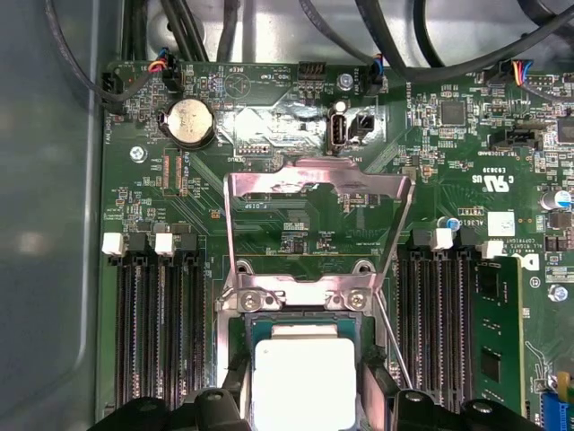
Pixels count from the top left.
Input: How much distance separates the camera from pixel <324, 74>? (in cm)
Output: It's roughly 16.6 centimeters from the lens.
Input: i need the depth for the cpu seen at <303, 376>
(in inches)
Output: I'd say 5.5 inches.
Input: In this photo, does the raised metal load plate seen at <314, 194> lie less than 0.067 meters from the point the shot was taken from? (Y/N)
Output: N.
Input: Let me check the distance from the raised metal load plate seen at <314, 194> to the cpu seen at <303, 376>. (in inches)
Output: Close to 3.1 inches.
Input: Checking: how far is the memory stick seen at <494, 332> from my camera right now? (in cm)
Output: Roughly 14.4 centimeters.
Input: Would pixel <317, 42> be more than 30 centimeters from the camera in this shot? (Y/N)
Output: N.
